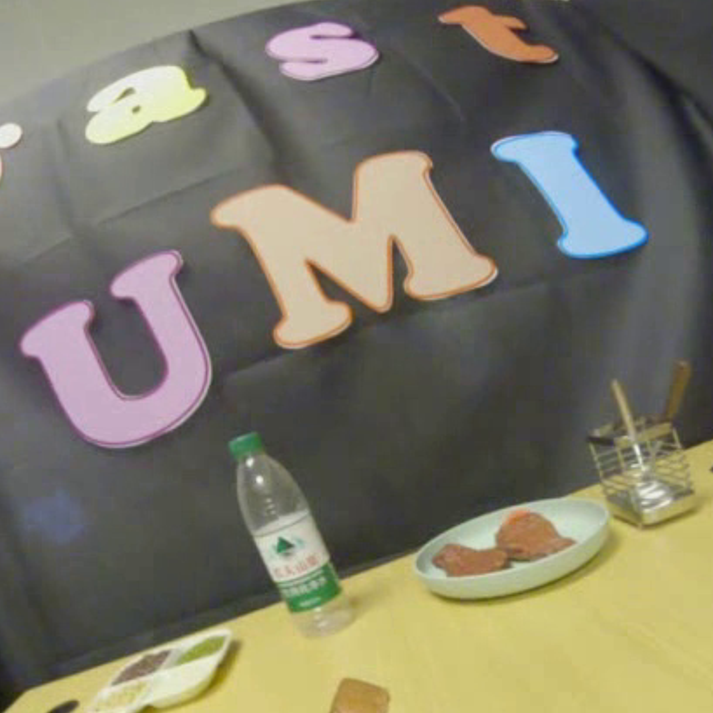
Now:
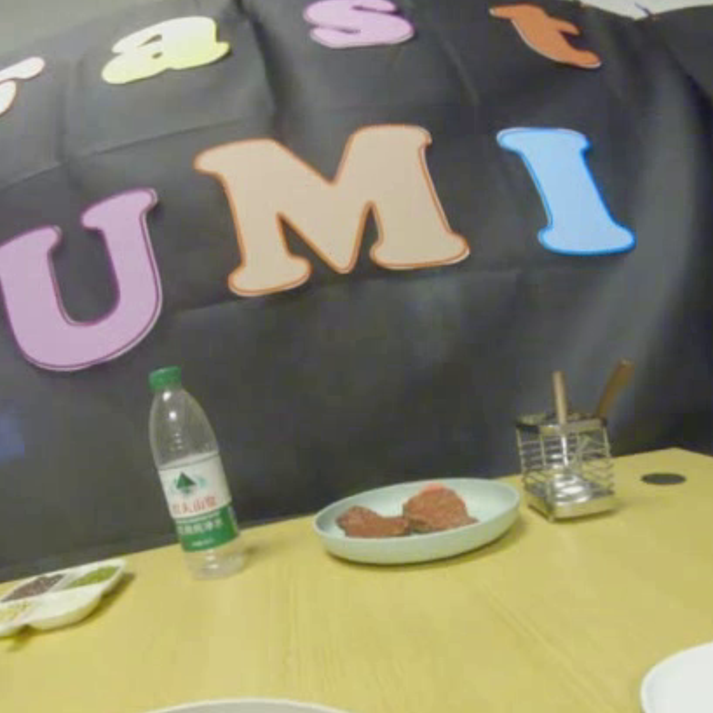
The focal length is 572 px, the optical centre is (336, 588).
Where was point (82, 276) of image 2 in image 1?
[125, 348]
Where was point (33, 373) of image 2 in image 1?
[95, 453]
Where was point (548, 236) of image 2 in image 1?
[566, 243]
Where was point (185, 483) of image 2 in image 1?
[284, 547]
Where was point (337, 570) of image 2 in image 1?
[447, 610]
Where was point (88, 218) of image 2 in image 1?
[117, 288]
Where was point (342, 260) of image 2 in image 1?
[379, 298]
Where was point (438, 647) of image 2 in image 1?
[573, 670]
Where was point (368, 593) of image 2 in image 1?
[485, 628]
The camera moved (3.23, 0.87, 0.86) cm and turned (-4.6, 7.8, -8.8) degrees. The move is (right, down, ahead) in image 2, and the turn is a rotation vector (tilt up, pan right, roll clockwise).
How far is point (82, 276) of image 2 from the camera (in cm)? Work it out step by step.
Same point in image 1: (125, 348)
Lens distortion: too large to triangulate
Depth by eye ≈ 73.6 cm
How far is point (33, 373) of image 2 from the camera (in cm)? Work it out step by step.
Same point in image 1: (95, 453)
Lens distortion: too large to triangulate
Depth by eye ≈ 79.1 cm
